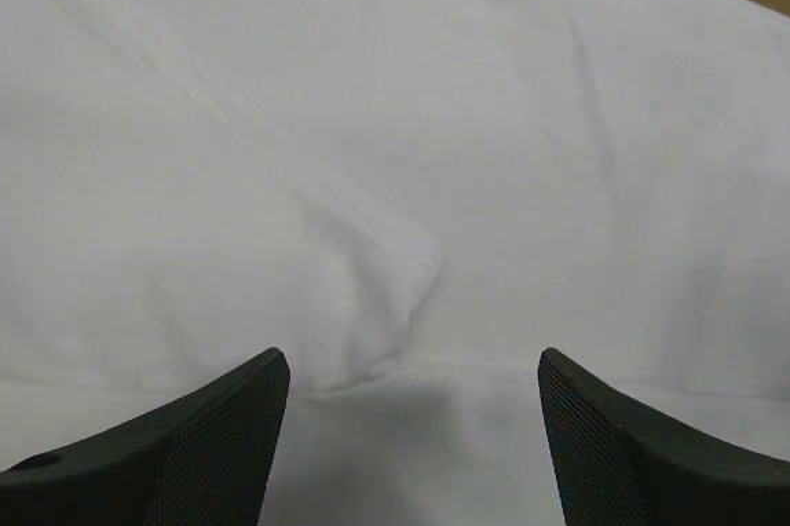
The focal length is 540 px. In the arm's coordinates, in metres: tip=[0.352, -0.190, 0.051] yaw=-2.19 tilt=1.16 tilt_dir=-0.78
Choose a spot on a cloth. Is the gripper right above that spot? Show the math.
Cloth: at (174, 238)
Where the gripper would land: (377, 375)
Error right in the picture: about -0.067 m
Error up in the picture: about 0.041 m
Picture right, in the arm's axes = (cos(yaw), sin(yaw)) = (cos(-2.19), sin(-2.19)) = (-0.580, -0.814)
Picture up, in the arm's axes = (-sin(yaw), cos(yaw)) = (0.814, -0.580)
Move = error right * picture right + error up * picture up = -0.067 * (-0.580, -0.814) + 0.041 * (0.814, -0.580) = (0.072, 0.031) m
Goal = tip + move = (0.352, -0.190) + (0.072, 0.031) = (0.424, -0.159) m
Length of the move = sqrt(0.072^2 + 0.031^2) = 0.078 m
Lined up (within 0.02 m)? 0.078 >= 0.02, so no
